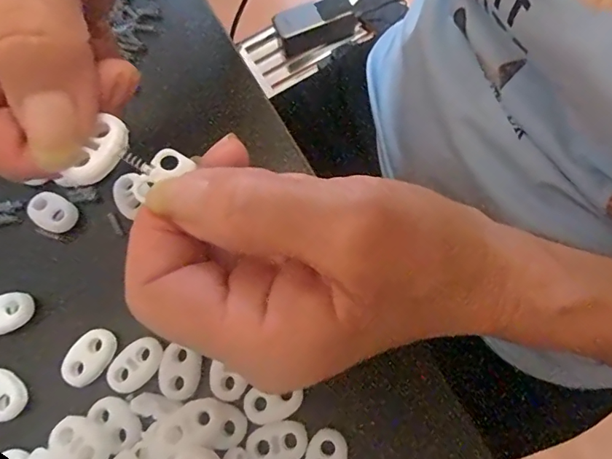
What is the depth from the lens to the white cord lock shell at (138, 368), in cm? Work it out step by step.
Edges: (159, 341), (112, 389)
Real span across the line of sight ≈ 2.6 cm
Apparent span = sqrt((159 - 112)^2 + (389 - 341)^2) = 67 px
Focal length ≈ 450 px
Distance = focal length * real span / apparent span = 450 * 2.6 / 67 = 17.5 cm
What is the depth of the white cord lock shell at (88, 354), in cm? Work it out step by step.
Edges: (108, 330), (69, 384)
Real span across the line of sight ≈ 2.6 cm
Apparent span = sqrt((108 - 69)^2 + (384 - 330)^2) = 67 px
Distance = focal length * real span / apparent span = 450 * 2.6 / 67 = 17.5 cm
